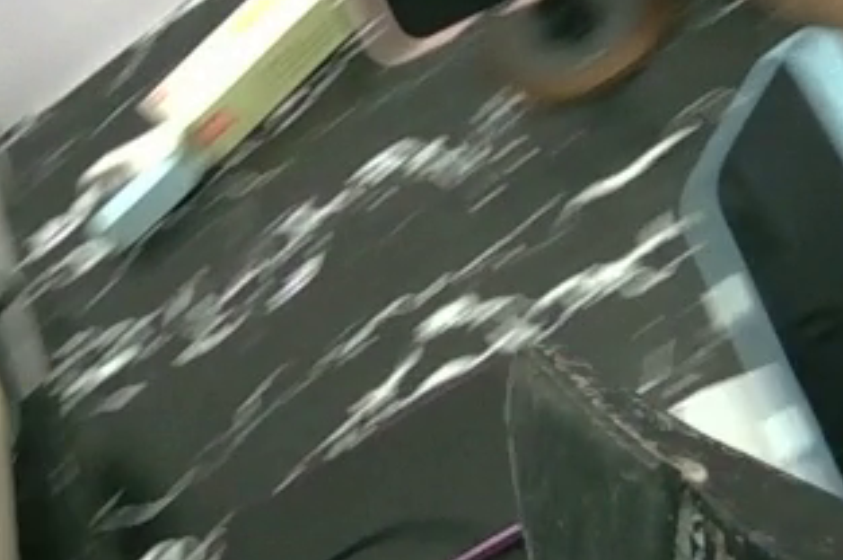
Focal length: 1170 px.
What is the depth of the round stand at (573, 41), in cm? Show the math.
Physical span ~ 8.6 cm
Endpoints: (499, 72), (674, 1)
Span in the image = sqrt((674 - 499)**2 + (72 - 1)**2) = 189 px
Distance from the camera = focal length * physical span / span in the image = 1170 * 8.6 / 189 = 53.2 cm
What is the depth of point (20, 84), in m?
0.838
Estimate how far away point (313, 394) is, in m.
0.522
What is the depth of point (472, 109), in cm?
57.5
